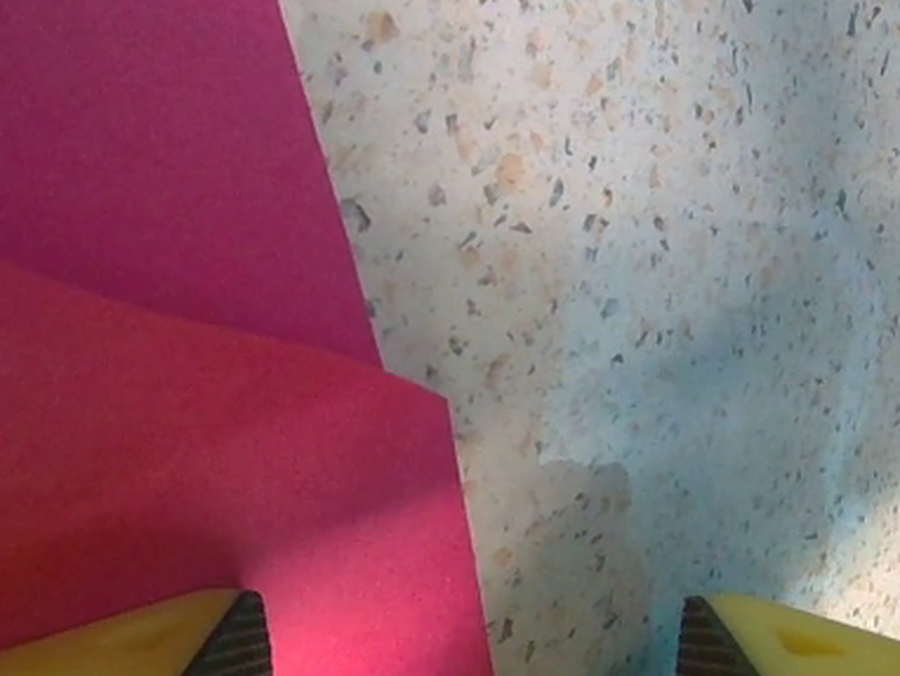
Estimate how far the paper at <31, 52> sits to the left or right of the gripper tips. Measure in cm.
left: 3.5 cm
